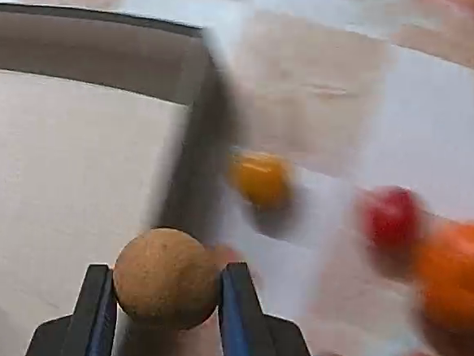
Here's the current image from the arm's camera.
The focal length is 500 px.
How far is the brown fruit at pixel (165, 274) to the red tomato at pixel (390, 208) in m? roughly 0.092m
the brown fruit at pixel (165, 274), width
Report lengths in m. Around 0.024m, I'd say.
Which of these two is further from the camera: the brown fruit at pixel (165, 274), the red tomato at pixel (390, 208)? The farther one is the red tomato.
